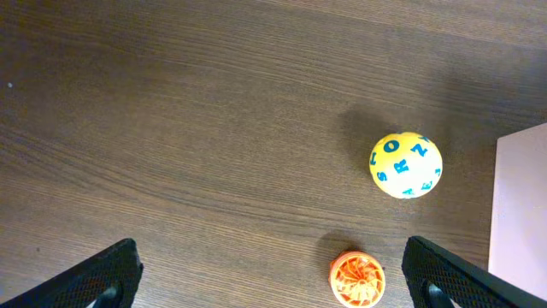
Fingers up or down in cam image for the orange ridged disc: down
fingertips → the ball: 7.7 inches
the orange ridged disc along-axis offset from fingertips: 4.5 inches
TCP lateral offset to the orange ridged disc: 3.1 inches to the right
